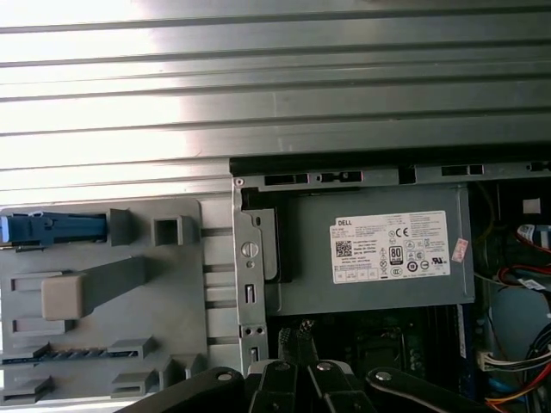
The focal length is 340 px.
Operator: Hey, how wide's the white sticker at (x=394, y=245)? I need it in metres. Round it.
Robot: 0.04
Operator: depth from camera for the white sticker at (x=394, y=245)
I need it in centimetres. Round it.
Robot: 22
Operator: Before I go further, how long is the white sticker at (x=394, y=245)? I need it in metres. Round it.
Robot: 0.08
